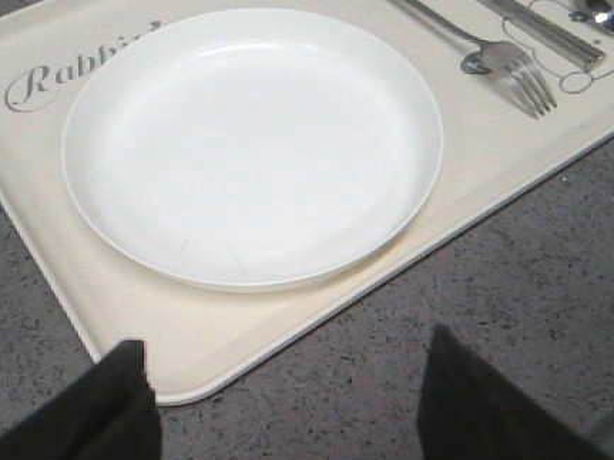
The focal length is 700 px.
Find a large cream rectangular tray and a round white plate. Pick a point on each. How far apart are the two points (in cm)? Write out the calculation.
Large cream rectangular tray: at (7, 77), depth ≈ 39.1 cm
Round white plate: at (252, 147), depth ≈ 35.5 cm
Difference in the image plane ≈ 14.5 cm
Depth difference = 39.1 - 35.5 = 3.6 cm
Distance = √(difference in the image plane² + depth difference²) = √(14.5² + 3.6²) = 14.9 cm
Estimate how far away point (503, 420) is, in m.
0.090
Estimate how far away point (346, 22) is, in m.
0.385
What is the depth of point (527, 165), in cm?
34.9
